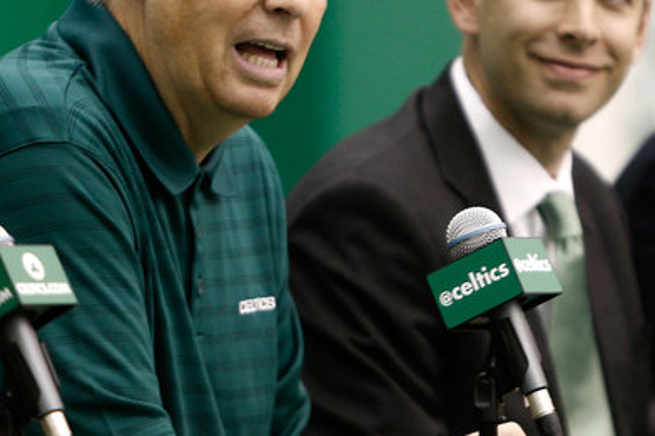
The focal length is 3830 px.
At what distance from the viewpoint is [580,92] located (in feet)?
25.4

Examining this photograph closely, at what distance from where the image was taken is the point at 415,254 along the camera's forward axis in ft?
22.9

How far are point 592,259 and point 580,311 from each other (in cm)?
19

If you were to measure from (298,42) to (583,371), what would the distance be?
1614 mm

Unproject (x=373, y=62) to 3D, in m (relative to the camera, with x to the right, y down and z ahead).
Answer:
(0.13, -0.43, 10.65)

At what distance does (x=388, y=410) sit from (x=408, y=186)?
1.79ft

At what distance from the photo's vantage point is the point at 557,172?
788 centimetres

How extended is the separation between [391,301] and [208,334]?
92 centimetres

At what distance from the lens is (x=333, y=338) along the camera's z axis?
6963mm

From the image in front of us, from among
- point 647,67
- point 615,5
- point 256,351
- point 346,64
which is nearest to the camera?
point 256,351

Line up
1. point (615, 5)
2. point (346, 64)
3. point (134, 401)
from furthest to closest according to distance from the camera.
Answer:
point (346, 64), point (615, 5), point (134, 401)

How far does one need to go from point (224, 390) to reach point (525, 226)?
1511 millimetres

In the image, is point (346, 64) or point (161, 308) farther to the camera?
point (346, 64)

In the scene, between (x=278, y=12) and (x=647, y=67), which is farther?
(x=647, y=67)

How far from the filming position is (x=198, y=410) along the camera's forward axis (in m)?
5.89

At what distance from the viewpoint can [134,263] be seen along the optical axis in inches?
217

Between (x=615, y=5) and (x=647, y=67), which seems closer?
(x=615, y=5)

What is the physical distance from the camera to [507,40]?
782 centimetres

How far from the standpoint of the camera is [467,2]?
8208 mm

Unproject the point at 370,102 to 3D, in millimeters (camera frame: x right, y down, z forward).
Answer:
(118, -319, 10614)

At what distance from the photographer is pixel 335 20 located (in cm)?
1041

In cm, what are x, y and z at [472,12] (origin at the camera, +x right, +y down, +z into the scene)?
(31, -44, 817)

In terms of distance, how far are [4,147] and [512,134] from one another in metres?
2.55
